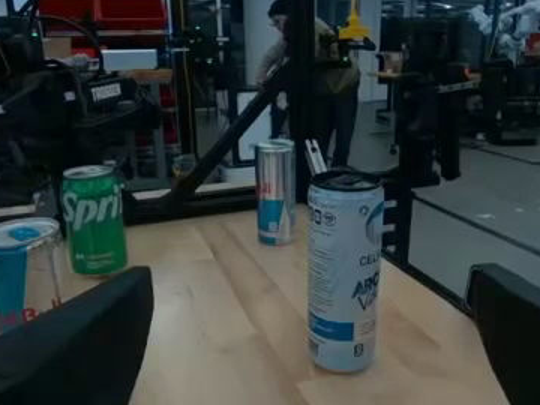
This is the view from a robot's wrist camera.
<question>How far does the camera sit from point (497,24)?</question>
<answer>440.7 centimeters.</answer>
<question>is point (327,288) further away than 50 centimeters from cam
Reply YES or NO.</question>
<answer>NO.</answer>
<question>I'm checking: point (453,396) further than 20 centimeters from the camera? Reply YES or NO.</question>
<answer>YES.</answer>
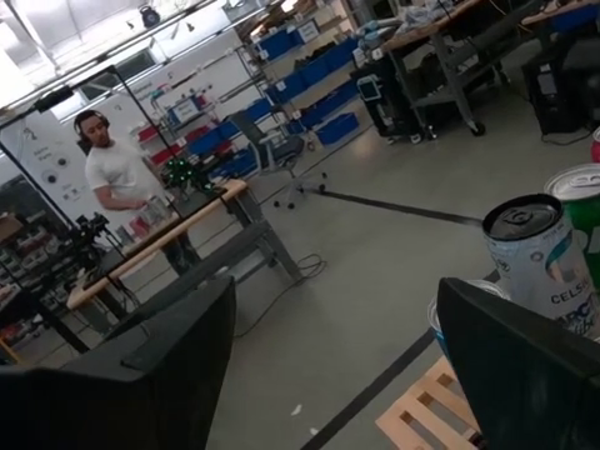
<question>How far does the camera sit from point (328,80)?</question>
<answer>506.7 centimeters.</answer>
<question>is point (139,258) further away than 130 centimeters from cam
Reply YES or NO.</question>
<answer>YES.</answer>
<question>I'm checking: point (65,328) further than 200 centimeters from the camera? Reply YES or NO.</question>
<answer>YES.</answer>
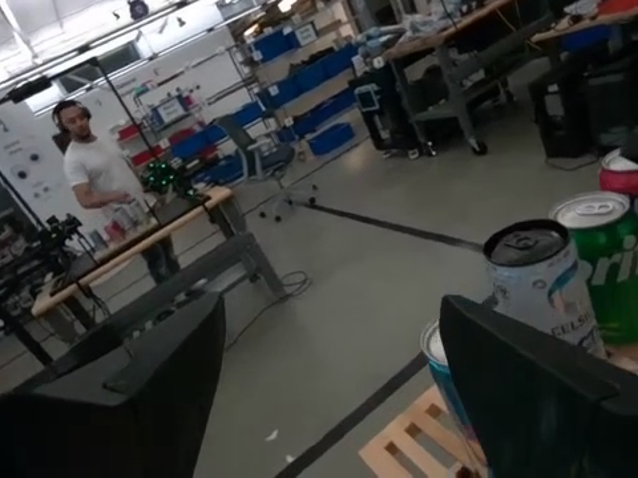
<question>How far does the camera sit from point (328,428)?</question>
<answer>182.0 centimeters.</answer>
<question>is point (226,356) further away than 500 centimeters from cam
Reply YES or NO.</question>
<answer>NO.</answer>
<question>I'm checking: point (230,126) further than 600 centimeters from the camera? Reply YES or NO.</question>
<answer>NO.</answer>
